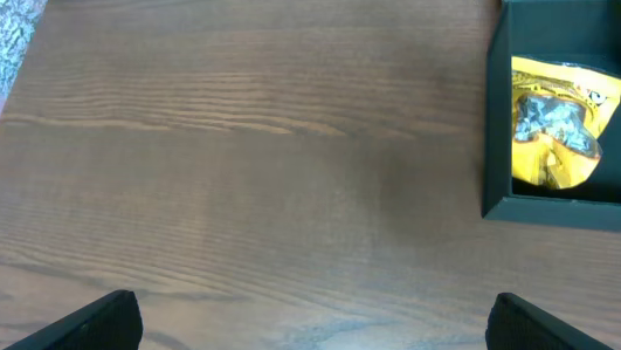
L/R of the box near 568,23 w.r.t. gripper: right
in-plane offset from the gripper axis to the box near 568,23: right by 23 centimetres, up by 5 centimetres
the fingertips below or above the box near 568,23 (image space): below
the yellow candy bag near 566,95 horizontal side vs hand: right
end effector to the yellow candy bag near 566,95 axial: 26 centimetres
